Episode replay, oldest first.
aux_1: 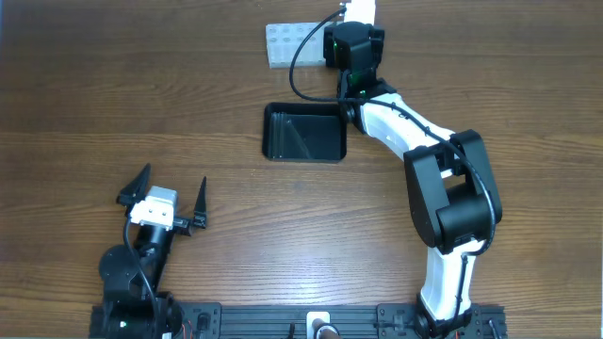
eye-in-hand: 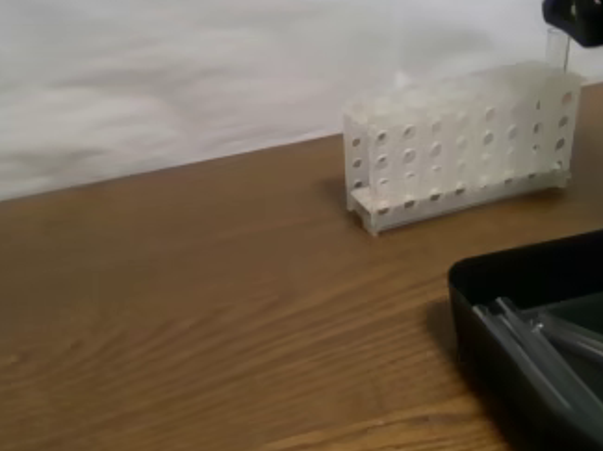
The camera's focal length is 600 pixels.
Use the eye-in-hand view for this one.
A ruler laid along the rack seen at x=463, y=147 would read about 18.8 cm.
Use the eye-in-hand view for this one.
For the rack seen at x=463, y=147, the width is 10.5 cm.
